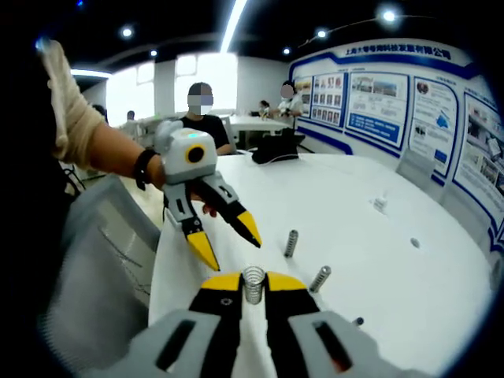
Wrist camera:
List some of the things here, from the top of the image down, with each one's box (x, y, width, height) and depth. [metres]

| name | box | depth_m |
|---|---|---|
| blue white wall poster | [310, 73, 35, 55] | 2.656 |
| blue white wall poster | [295, 76, 17, 41] | 3.341 |
| grey mesh chair | [221, 117, 17, 37] | 1.388 |
| black bag | [252, 128, 53, 36] | 0.684 |
| black wristband | [133, 149, 25, 42] | 0.234 |
| small white plastic object | [373, 196, 14, 17] | 0.384 |

